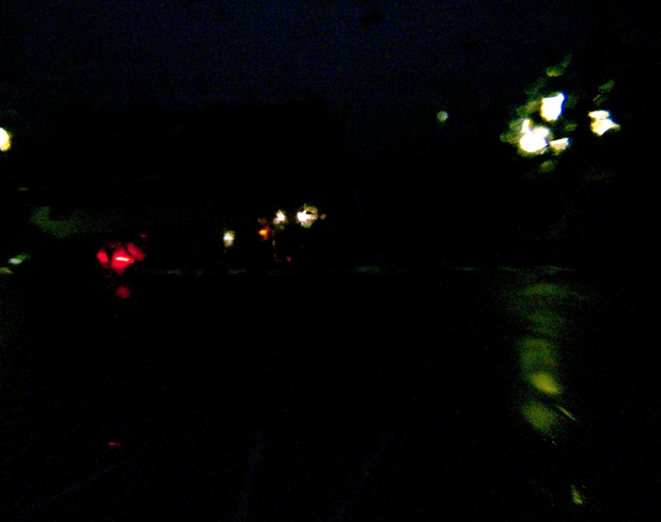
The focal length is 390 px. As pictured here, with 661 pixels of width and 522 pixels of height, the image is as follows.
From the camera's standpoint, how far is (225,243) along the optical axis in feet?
62.6

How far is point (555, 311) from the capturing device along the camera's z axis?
9485mm

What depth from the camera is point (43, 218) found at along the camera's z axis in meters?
17.6

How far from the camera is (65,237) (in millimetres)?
17785

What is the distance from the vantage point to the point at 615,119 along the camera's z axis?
21.0 metres

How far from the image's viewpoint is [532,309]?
386 inches

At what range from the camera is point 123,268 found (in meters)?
11.9

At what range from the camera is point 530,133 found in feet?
98.3
